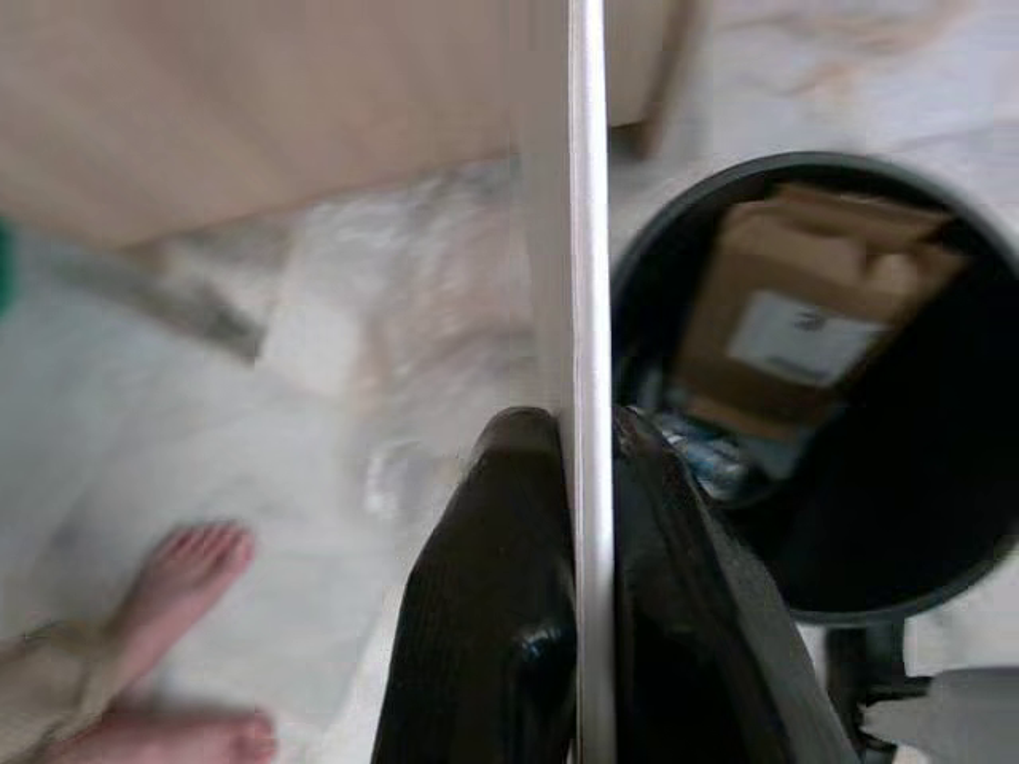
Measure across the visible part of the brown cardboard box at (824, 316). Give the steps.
Physical size ~ 14.5 cm
Opposite edges: (707, 278), (892, 339)
Size in the image = sqrt((892 - 707)**2 + (339 - 278)**2) = 195 px
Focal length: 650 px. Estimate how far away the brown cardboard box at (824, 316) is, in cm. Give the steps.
Depth = focal length * physical size / size in the image = 650 * 14.5 / 195 = 48.3 cm
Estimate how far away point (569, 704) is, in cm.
5.9
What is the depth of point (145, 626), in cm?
64.8
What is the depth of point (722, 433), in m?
0.634
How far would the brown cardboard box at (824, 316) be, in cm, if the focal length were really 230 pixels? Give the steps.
Depth = focal length * physical size / size in the image = 230 * 14.5 / 195 = 17.1 cm
